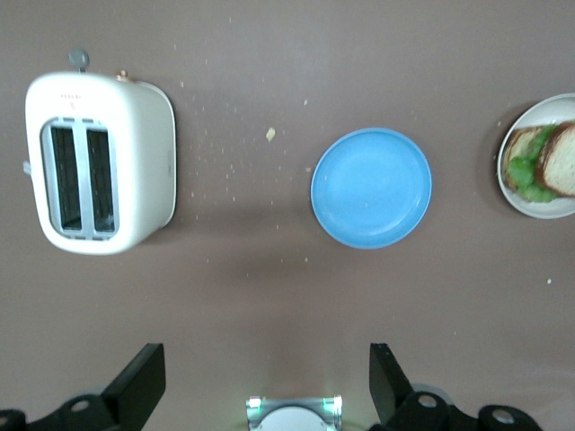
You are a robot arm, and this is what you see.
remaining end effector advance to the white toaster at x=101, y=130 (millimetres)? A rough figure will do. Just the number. 267
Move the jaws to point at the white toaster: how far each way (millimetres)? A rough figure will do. left: 219 and up: 147
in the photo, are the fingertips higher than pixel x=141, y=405 yes
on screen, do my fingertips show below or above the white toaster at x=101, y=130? below
